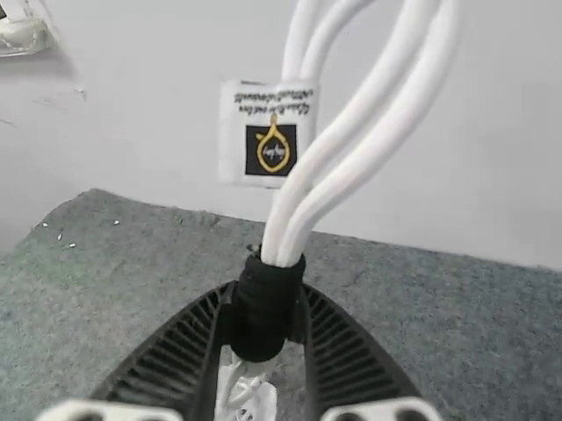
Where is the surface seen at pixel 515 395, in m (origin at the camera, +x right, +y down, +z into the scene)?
(0.181, 0.148, 0.317)

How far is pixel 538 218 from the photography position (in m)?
0.38

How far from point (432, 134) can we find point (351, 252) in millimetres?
176

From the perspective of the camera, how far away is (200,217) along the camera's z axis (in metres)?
0.59

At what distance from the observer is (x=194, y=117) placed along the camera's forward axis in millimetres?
474

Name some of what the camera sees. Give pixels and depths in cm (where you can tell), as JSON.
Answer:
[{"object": "black collar", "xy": [261, 320], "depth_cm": 11.9}, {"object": "small white tag", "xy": [268, 132]}]

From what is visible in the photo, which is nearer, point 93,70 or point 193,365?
point 193,365

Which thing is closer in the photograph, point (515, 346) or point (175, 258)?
point (515, 346)

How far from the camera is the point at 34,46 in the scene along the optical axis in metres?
0.48

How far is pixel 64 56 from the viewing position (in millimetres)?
497

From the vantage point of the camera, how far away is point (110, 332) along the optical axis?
0.45 meters

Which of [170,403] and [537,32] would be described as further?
[537,32]

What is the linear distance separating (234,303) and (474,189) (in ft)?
1.09

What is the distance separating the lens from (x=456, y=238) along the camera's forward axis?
43.4 cm

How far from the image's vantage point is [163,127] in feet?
1.67

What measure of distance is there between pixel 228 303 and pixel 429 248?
0.39 m

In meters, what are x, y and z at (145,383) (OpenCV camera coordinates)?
(-0.029, 0.035, 0.081)

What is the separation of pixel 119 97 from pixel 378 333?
419 mm
